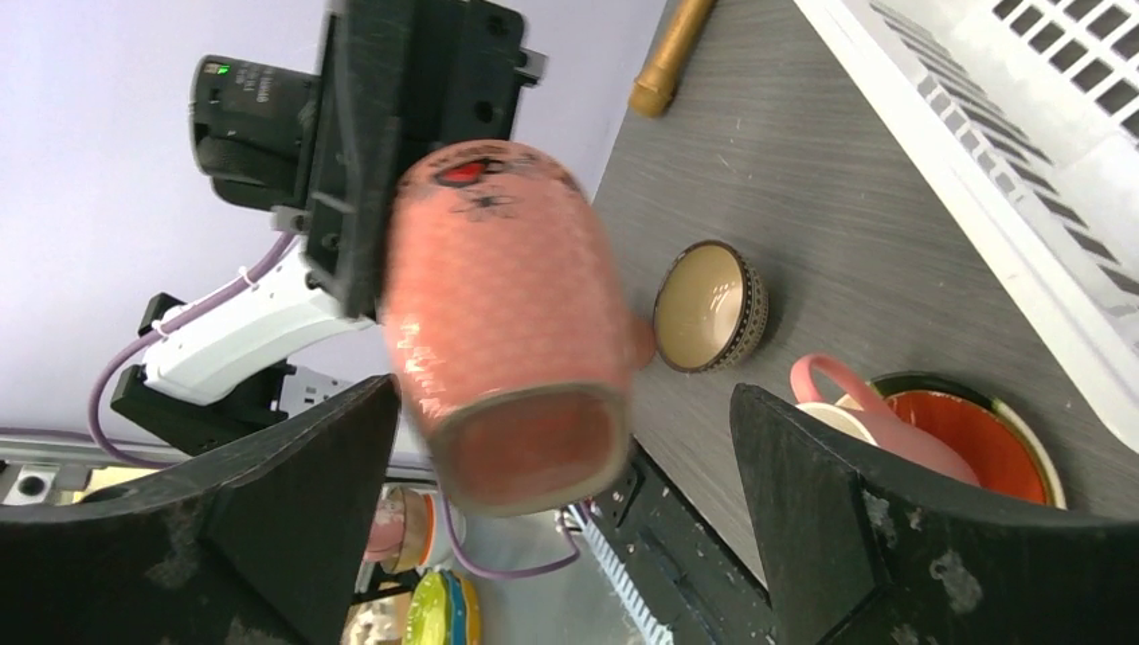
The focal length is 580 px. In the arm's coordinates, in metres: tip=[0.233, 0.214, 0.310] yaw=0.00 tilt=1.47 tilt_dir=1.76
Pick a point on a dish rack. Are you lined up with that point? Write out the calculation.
Dish rack: pixel (998, 79)
Going straight down, the gripper lands at: (560, 390)
Error right in the picture ≈ 0.045 m
Error up in the picture ≈ 0.241 m
Picture right, in the arm's axes = (cos(yaw), sin(yaw)) = (cos(0.00), sin(0.00)) = (1.000, 0.000)
Picture up, in the arm's axes = (-sin(yaw), cos(yaw)) = (0.000, 1.000)
Move = error right × picture right + error up × picture up = 0.045 × (1.000, 0.000) + 0.241 × (0.000, 1.000) = (0.045, 0.241) m
New position = tip + move = (0.233, 0.214) + (0.045, 0.241) = (0.278, 0.455) m
Length of the move = √(0.045² + 0.241²) = 0.245 m
Lined up (within 0.02 m)? 0.245 ≥ 0.02, so no
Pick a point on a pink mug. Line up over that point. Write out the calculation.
Pink mug: pixel (872, 423)
Going straight down, the gripper lands at: (560, 390)
Error right in the picture ≈ -0.035 m (measured in the arm's xy plane; from this camera angle, the point appears right of the landing spot)
Error up in the picture ≈ 0.032 m (measured in the arm's xy plane; from this camera angle, the point appears below the landing spot)
Picture right, in the arm's axes = (cos(yaw), sin(yaw)) = (cos(0.00), sin(0.00)) = (1.000, 0.000)
Picture up, in the arm's axes = (-sin(yaw), cos(yaw)) = (0.000, 1.000)
Move = error right × picture right + error up × picture up = -0.035 × (1.000, 0.000) + 0.032 × (0.000, 1.000) = (-0.035, 0.032) m
New position = tip + move = (0.233, 0.214) + (-0.035, 0.032) = (0.198, 0.246) m
Length of the move = √((-0.035)² + 0.032²) = 0.047 m
Lined up already (within 0.02 m)? 0.047 ≥ 0.02, so no
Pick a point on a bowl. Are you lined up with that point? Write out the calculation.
Bowl: pixel (709, 309)
Going straight down, the gripper lands at: (560, 390)
Error right in the picture ≈ -0.178 m (measured in the arm's xy plane; from this camera angle, the point appears right of the landing spot)
Error up in the picture ≈ 0.175 m
Picture right, in the arm's axes = (cos(yaw), sin(yaw)) = (cos(0.00), sin(0.00)) = (1.000, 0.000)
Picture up, in the arm's axes = (-sin(yaw), cos(yaw)) = (0.000, 1.000)
Move = error right × picture right + error up × picture up = -0.178 × (1.000, 0.000) + 0.175 × (0.000, 1.000) = (-0.178, 0.175) m
New position = tip + move = (0.233, 0.214) + (-0.178, 0.175) = (0.055, 0.389) m
Length of the move = √((-0.178)² + 0.175²) = 0.250 m
Lined up (within 0.02 m)? 0.250 ≥ 0.02, so no
